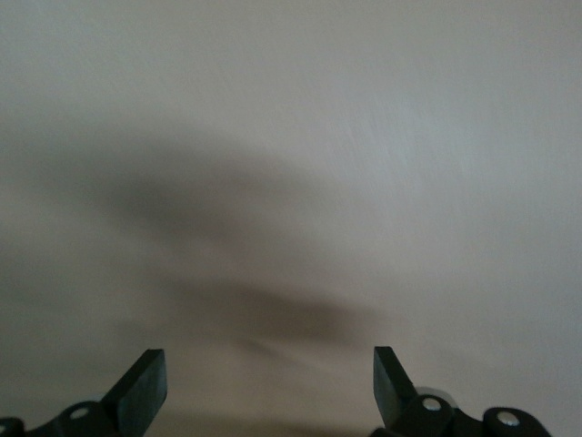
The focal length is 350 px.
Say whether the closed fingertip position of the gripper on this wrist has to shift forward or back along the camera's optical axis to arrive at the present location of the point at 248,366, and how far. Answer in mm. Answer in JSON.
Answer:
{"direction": "forward", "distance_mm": 34}

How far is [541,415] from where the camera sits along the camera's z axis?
0.207 m

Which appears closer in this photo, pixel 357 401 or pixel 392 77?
pixel 392 77

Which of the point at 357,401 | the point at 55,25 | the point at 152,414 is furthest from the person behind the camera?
the point at 357,401

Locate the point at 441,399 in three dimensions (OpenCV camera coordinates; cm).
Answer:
(4.4, 5.3, 10.5)

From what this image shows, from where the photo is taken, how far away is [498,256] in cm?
19.0

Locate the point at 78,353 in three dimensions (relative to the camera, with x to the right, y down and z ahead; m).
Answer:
(-0.120, 0.073, 0.194)

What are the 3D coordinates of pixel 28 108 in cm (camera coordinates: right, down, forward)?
(-13.0, -5.6, 17.1)

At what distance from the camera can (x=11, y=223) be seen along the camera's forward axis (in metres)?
0.181

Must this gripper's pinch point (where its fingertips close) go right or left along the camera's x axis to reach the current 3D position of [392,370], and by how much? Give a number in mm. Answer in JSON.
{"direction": "right", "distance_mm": 46}

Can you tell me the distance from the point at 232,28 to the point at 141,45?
44 millimetres

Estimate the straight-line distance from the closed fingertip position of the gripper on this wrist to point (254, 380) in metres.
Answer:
0.046

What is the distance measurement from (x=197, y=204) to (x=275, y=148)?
0.049 metres

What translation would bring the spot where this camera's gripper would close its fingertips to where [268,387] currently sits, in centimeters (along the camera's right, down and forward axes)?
(-0.4, 3.2, 3.6)

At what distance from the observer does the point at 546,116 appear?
17.7 cm

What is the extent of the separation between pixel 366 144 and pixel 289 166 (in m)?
0.041

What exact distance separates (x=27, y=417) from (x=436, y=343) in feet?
0.777

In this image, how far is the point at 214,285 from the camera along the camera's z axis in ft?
0.620

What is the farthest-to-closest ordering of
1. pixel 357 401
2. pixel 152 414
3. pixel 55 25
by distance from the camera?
pixel 357 401, pixel 55 25, pixel 152 414

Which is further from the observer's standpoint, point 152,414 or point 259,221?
point 259,221

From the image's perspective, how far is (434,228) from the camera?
0.186m

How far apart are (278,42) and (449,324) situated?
0.174 meters

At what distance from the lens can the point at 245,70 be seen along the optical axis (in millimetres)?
170

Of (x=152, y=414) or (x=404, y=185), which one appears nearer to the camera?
(x=152, y=414)

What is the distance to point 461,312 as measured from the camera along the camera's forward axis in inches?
7.67

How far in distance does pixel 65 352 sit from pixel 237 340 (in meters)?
0.096

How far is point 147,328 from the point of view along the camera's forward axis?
0.192 m
